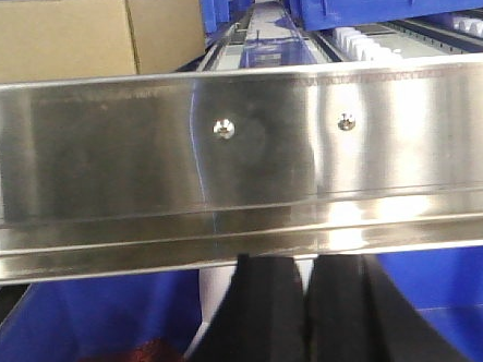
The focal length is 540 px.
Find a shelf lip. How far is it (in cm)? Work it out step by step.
Position in the image: (93, 177)
Endpoints: (293, 67), (305, 255)
Size in the image = √((305 - 293)² + (255 - 67)²) = 188 px
True size ≈ 9.0 cm
Depth = focal length × true size / size in the image = 540 × 9.0 / 188 = 25.9 cm
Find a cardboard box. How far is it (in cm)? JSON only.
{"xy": [139, 33], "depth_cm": 31.7}
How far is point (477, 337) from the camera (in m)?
0.856
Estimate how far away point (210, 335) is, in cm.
8.3
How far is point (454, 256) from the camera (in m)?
0.878
